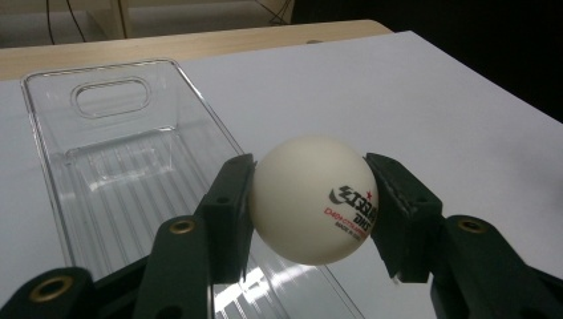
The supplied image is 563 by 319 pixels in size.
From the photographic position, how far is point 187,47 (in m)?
0.42

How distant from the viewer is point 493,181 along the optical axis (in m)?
0.34

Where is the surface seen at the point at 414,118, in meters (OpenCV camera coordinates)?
(0.182, -0.056, 0.392)

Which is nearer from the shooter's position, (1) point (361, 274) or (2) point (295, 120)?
(1) point (361, 274)

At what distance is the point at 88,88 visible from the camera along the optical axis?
0.21m

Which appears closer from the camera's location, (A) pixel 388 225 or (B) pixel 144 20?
(A) pixel 388 225

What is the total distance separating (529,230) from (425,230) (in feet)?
1.10

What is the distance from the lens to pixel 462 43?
2.872ft

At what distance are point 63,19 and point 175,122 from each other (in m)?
1.44

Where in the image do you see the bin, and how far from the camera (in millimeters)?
(106, 160), 241 millimeters

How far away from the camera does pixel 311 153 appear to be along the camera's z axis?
7.3 cm

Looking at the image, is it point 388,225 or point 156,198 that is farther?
point 156,198

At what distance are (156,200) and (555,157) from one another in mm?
522

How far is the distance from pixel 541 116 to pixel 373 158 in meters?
0.58

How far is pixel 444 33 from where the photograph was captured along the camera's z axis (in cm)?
91.6

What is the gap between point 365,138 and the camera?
1.113 feet

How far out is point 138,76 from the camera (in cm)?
23.0

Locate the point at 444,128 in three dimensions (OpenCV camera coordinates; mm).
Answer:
(223, -43, 393)
